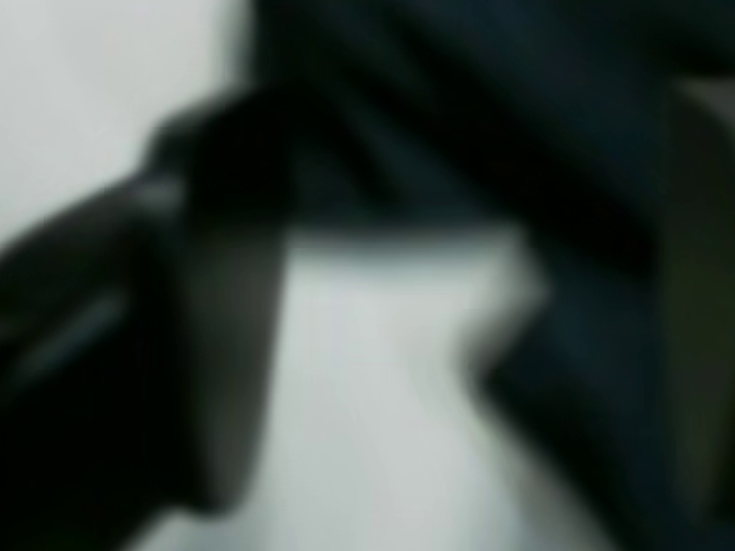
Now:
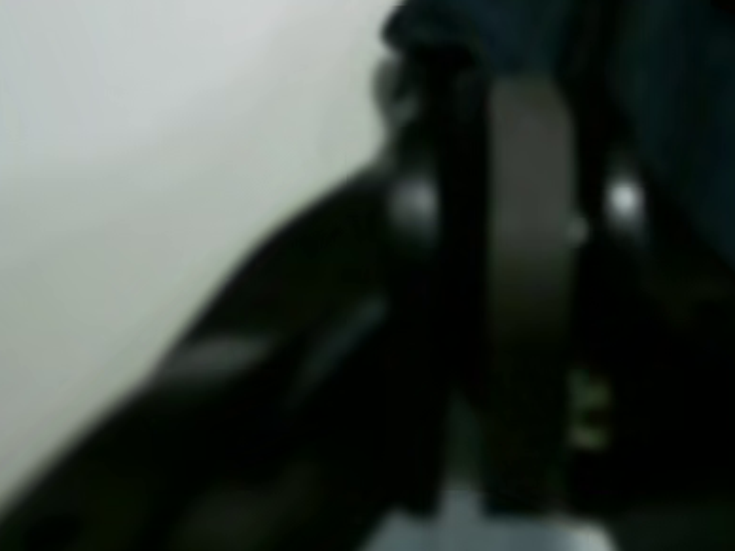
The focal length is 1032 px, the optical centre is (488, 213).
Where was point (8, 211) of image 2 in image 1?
out of view
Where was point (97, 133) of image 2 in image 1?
out of view
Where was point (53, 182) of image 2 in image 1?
out of view
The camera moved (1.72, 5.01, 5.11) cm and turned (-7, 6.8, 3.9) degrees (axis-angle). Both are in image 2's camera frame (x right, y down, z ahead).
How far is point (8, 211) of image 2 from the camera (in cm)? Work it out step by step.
Match in image 1: out of view, so can't triangulate
Estimated depth ≈ 11.8 cm
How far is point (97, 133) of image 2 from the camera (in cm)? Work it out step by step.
Match in image 1: out of view, so can't triangulate
Estimated depth ≈ 11.9 cm
